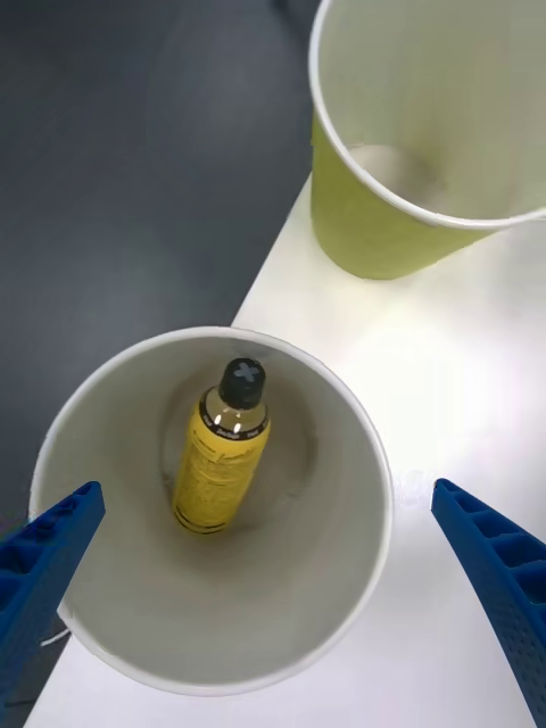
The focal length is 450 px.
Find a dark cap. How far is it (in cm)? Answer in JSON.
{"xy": [239, 382], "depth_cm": 30.7}
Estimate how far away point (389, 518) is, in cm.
25.5
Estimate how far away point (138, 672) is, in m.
0.245
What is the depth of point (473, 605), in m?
0.474
